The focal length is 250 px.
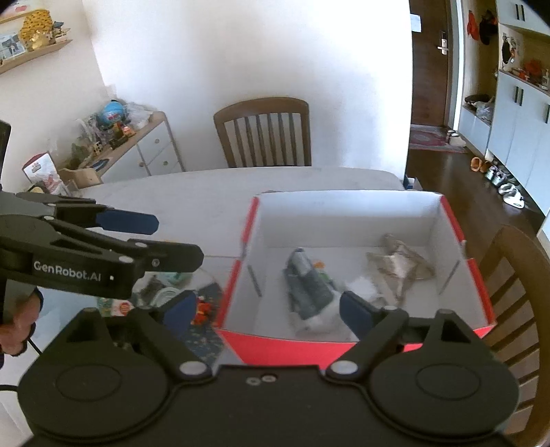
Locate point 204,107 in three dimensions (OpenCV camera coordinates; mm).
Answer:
(-339, -664, 1201)

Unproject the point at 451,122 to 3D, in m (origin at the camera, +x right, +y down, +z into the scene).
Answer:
(2.122, -1.303, 2.208)

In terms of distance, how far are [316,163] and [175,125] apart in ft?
2.70

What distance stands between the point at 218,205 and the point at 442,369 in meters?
0.54

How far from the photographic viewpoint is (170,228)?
530 millimetres

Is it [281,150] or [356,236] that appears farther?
[281,150]

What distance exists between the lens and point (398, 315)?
0.08 m

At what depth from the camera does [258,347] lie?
23.7 cm

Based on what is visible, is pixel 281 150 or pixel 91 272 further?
pixel 281 150

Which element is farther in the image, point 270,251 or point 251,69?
point 251,69

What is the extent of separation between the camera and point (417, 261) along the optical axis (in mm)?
319

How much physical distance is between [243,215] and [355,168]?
295mm

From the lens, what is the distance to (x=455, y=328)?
0.07 m

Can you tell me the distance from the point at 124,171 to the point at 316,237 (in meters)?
0.94

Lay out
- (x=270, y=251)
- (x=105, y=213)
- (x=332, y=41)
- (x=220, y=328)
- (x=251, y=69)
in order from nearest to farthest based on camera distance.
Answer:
(x=105, y=213) < (x=220, y=328) < (x=270, y=251) < (x=332, y=41) < (x=251, y=69)

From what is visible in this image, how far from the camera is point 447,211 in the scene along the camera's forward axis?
0.29 meters

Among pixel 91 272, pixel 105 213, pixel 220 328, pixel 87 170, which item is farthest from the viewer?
pixel 87 170

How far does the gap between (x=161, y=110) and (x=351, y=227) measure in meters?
1.31

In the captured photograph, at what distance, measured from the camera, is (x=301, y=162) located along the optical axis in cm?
126.7

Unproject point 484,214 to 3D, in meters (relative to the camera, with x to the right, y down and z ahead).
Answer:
(1.589, -0.142, 1.380)

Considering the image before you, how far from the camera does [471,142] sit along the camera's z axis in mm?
1948

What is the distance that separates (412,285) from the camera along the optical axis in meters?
0.33

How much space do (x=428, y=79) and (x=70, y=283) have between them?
10.533 ft
